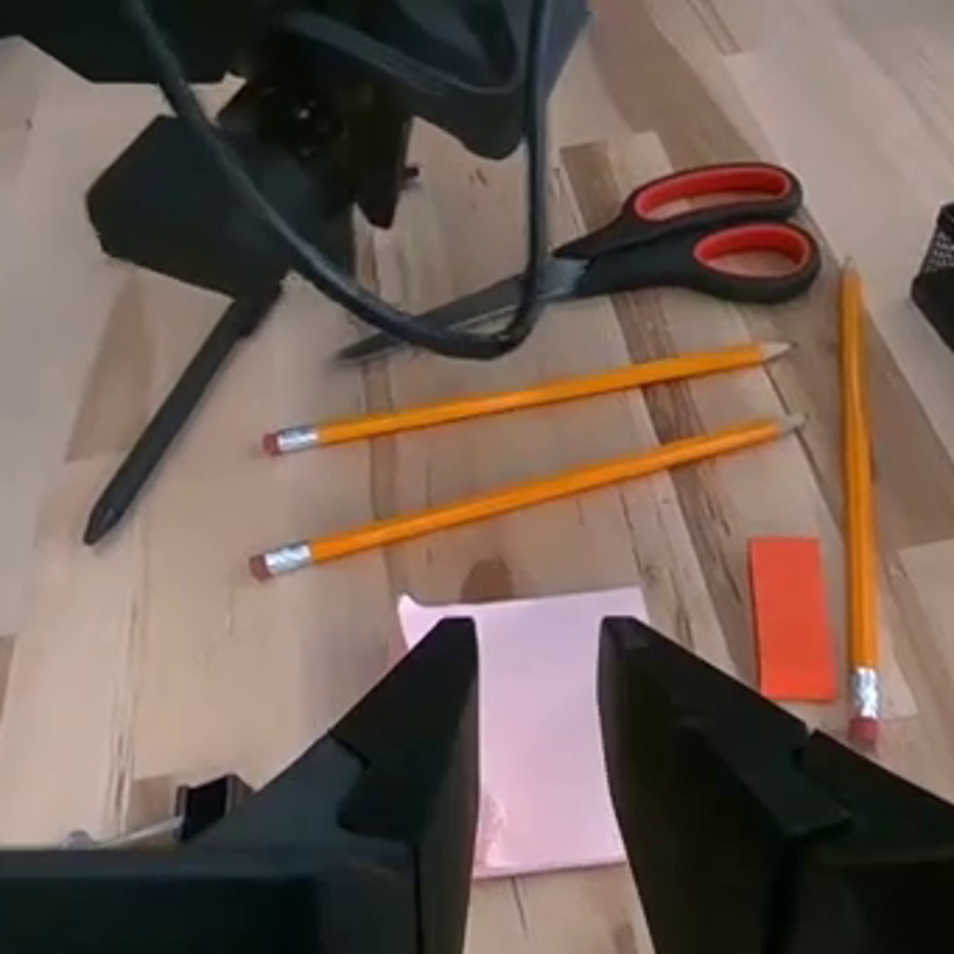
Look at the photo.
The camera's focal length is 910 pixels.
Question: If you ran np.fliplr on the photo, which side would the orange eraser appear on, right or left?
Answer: left

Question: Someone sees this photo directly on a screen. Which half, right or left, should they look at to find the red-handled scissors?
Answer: right

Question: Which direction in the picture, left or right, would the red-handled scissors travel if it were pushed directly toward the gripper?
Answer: left

